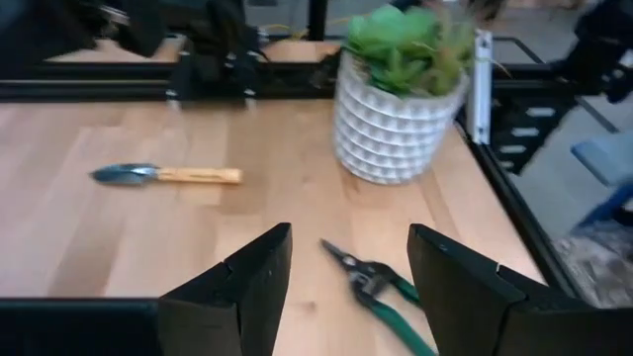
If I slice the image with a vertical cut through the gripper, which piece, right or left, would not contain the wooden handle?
Right
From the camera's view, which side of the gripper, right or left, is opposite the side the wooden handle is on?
Right
